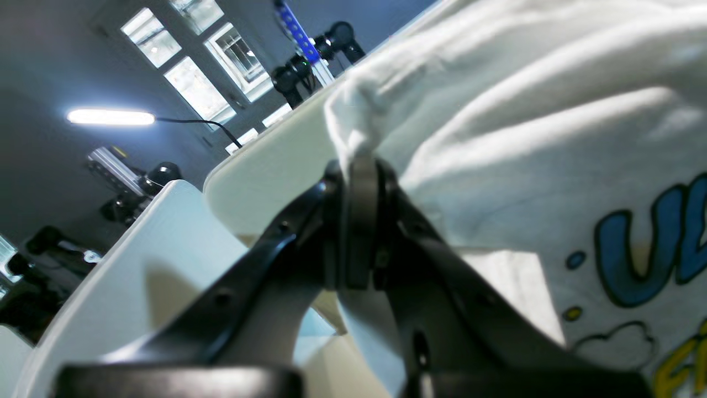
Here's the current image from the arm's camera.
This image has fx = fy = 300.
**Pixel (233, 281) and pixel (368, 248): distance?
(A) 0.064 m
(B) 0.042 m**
(B) 0.042 m

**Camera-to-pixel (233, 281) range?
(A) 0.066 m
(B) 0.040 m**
(A) 0.066 m

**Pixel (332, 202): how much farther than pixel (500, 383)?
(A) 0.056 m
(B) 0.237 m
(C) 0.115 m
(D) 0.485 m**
(A) 0.056 m

